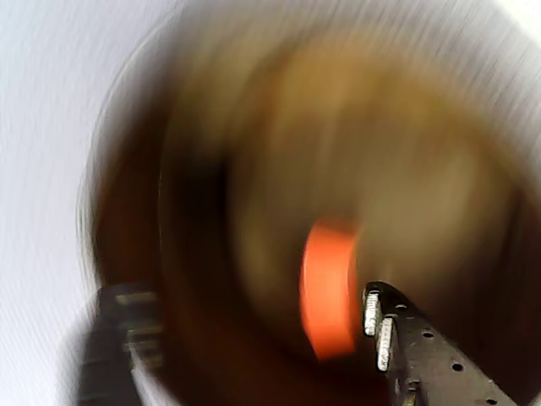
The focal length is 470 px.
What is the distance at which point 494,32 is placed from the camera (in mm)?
182

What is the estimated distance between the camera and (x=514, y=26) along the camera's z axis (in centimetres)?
18.3

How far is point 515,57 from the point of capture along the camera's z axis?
183mm

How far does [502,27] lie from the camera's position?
0.182 metres

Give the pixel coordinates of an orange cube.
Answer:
(330, 288)

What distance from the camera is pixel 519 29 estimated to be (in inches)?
7.21
